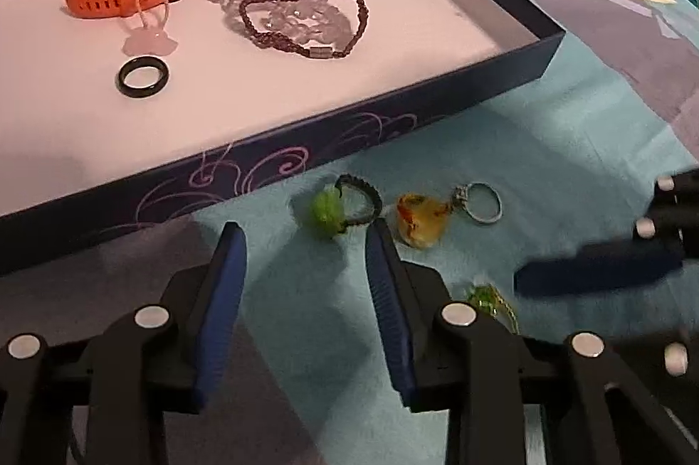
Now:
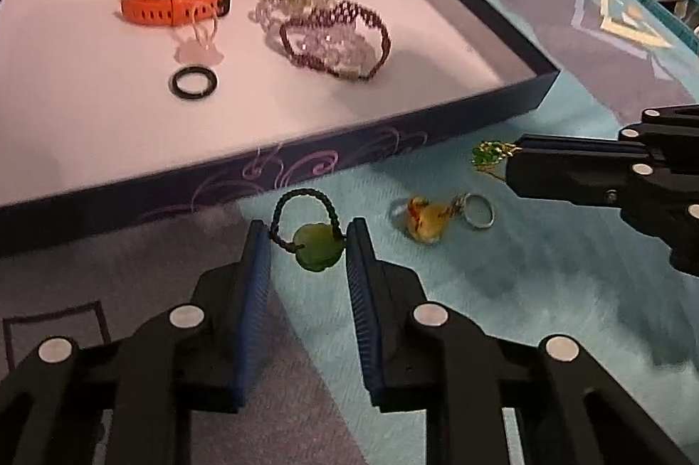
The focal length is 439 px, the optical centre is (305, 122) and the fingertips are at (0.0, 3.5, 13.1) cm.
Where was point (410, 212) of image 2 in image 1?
[401, 213]
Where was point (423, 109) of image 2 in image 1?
[409, 87]
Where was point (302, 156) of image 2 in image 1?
[266, 154]
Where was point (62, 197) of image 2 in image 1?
[3, 220]
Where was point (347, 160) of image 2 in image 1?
[321, 154]
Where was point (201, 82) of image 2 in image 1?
[151, 75]
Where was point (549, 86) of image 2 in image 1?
[554, 50]
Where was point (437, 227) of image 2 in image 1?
[435, 228]
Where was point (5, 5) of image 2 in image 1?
out of view
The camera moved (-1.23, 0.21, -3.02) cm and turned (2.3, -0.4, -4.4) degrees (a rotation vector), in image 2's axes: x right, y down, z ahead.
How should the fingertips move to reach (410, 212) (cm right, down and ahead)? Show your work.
Match in image 1: (401, 213)
Lens distortion: small
Without the rotation = (401, 213) rotated by (-2.3, 0.4, 4.4) degrees = (397, 239)
Shift in y = 239 - 212 = 27 px
Pixels from centre = 239 - 122 = 117 px
Depth = (focal length * move down - pixels from centre * move ahead) / shift = (439 * 0.21 - 117 * (-3.02)) / 27 = (92.19 - (-353.34)) / 27 = 445.53 / 27 = 16.5 cm
Right of the camera ~ 4.1 cm
Down from the camera ~ 3.5 cm
From the fingertips = (right, down, depth) - fingertips = (4.1, 3.5, 16.5) - (0.0, 3.5, 13.1) = (4.1, 0.0, 3.4) cm
Between the fingers? no
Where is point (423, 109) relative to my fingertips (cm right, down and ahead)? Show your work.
Match in image 1: (409, 87)
Lens distortion: too large to triangulate
Estimated depth ~ 18.0 cm
Right of the camera ~ 5.0 cm
Down from the camera ~ -0.5 cm
From the fingertips = (right, down, depth) - fingertips = (5.0, -0.5, 18.0) - (0.0, 3.5, 13.1) = (5.0, -4.0, 4.9) cm
Between the fingers? no
